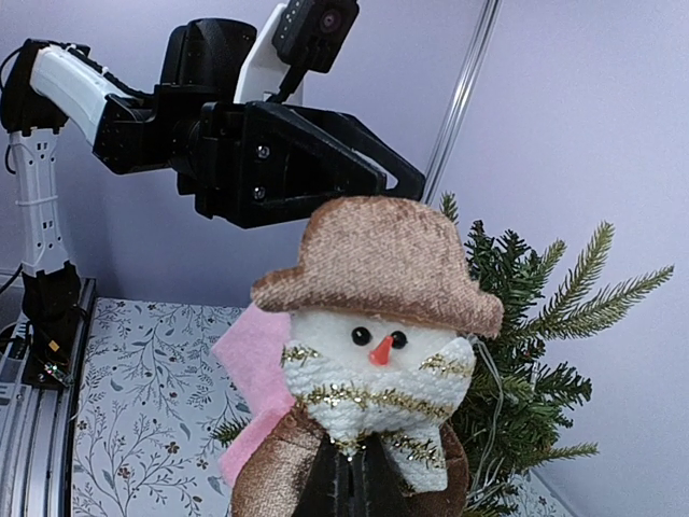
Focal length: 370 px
Is it the snowman ornament at (376,324) or the point at (564,237) that's farther from the camera? -> point at (564,237)
Estimate how far from the lens the point at (543,182) is. [inches] A rough figure will do. Leave out the unit. -> 25
In this image, is the point at (631,232) over 43 in away from the camera? (yes/no) -> no
Which of the point at (278,97) and the point at (247,393) is at the front, depth-wise? -> point at (247,393)
What's the camera's distance to the point at (188,168), in inches? A rough figure will do. Leave out the unit. -> 10
camera to the point at (138,111) distance pls
[inches] A rough figure will do. Leave out the unit. -> 10
